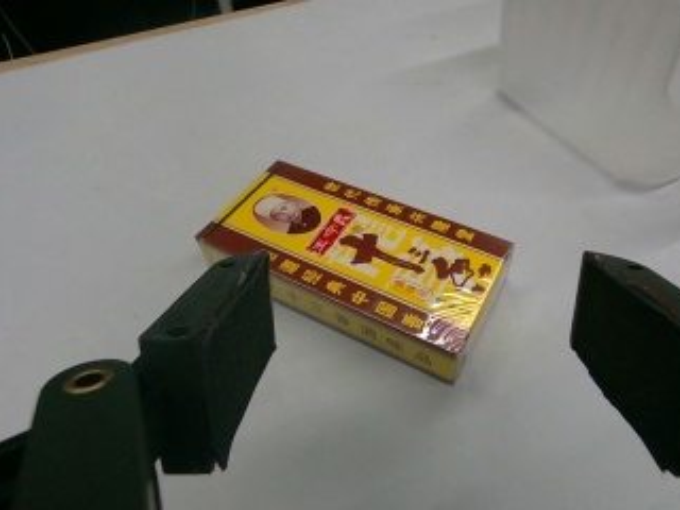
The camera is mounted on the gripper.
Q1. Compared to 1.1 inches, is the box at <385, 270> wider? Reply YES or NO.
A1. YES

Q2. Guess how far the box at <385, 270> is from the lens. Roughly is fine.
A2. 7 inches

